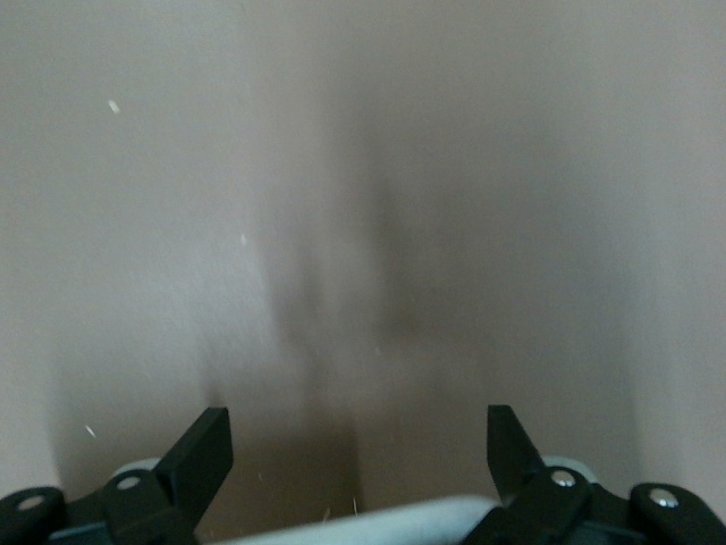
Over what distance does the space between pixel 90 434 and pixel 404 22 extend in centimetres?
31.1

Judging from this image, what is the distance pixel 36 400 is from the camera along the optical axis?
0.848 ft

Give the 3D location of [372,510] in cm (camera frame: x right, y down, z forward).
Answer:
(0.4, 14.7, 27.7)

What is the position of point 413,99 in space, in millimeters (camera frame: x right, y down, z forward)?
(28, -107, 264)

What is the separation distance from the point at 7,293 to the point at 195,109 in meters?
0.15

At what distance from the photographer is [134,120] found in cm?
25.3

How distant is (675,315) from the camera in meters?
0.29

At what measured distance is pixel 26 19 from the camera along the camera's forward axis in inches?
9.73

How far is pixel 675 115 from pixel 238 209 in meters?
0.28

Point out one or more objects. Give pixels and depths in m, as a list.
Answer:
- blurred white bar [374, 525]: 0.160 m

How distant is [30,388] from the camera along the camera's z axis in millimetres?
258

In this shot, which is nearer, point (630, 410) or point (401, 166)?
point (401, 166)

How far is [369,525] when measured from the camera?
0.527ft

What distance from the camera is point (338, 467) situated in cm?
27.4

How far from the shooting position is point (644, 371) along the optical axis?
287 mm

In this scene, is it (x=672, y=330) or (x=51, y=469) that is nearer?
(x=51, y=469)

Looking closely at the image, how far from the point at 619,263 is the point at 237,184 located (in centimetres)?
24.5
